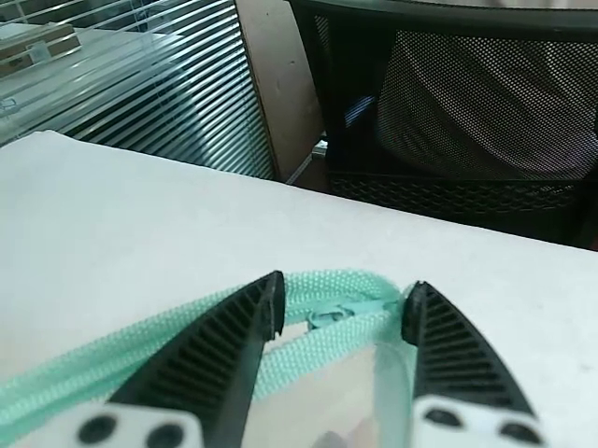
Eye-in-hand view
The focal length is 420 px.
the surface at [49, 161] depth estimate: 41.7 cm
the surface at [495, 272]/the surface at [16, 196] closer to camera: the surface at [495, 272]
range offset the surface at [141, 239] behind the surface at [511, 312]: 5.5 cm
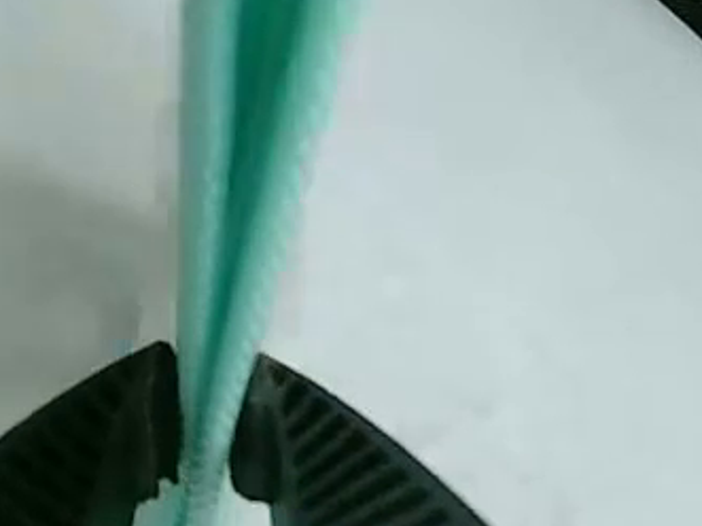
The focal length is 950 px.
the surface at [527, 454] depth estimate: 27.1 cm
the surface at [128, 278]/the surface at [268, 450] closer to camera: the surface at [268, 450]
